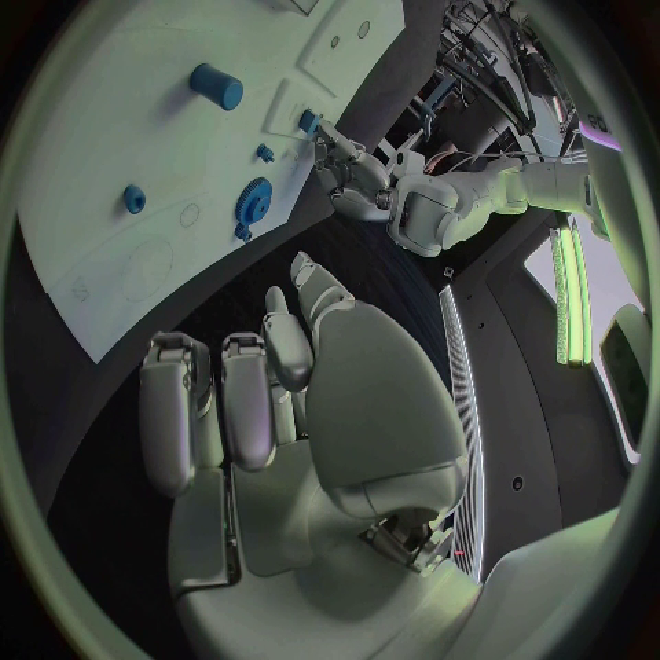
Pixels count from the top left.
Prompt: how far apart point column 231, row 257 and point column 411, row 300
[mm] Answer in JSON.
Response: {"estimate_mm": 1812}

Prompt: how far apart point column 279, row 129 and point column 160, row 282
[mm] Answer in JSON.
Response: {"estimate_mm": 193}

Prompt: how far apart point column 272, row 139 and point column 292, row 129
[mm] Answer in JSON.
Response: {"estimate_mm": 27}

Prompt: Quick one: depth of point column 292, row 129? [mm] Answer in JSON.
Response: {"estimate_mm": 173}

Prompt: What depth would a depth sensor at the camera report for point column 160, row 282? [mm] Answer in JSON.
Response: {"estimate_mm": 156}

